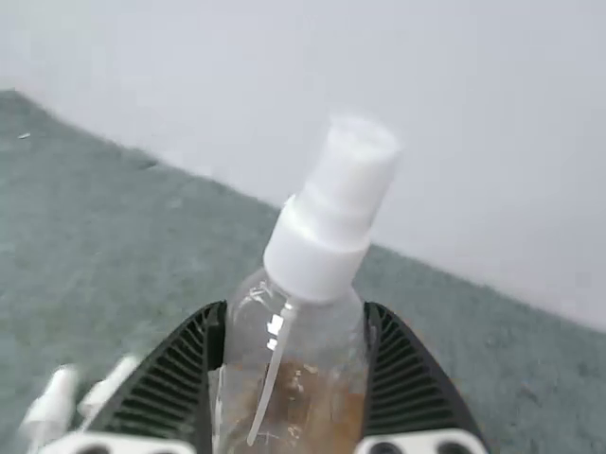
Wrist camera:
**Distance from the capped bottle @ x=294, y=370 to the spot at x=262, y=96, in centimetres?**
37.1 centimetres.

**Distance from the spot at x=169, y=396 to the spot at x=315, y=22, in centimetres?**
36.5 centimetres.

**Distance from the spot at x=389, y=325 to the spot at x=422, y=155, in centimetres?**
31.3 centimetres.

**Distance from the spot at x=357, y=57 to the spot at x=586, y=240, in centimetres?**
26.1 centimetres.

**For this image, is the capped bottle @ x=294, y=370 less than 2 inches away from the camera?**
No.

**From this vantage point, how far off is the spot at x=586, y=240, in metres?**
0.382 metres.

